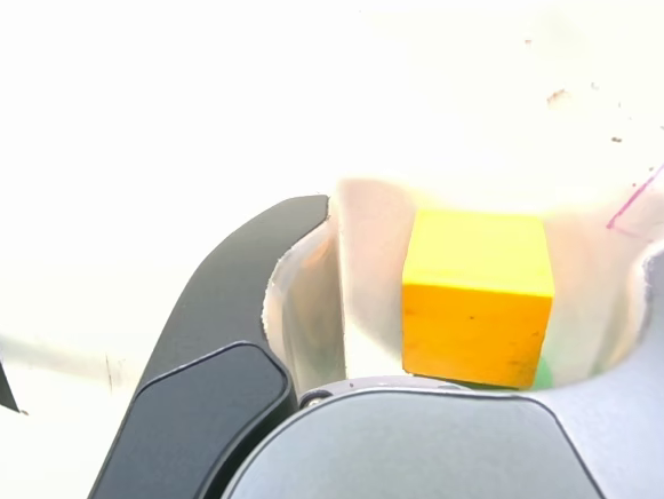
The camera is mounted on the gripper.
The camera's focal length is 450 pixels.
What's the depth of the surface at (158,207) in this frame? 19.1 cm
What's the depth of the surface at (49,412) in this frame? 34.7 cm
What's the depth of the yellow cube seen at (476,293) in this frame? 12.3 cm
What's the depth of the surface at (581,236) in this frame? 14.6 cm
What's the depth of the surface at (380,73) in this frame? 13.4 cm
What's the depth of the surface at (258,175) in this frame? 16.7 cm
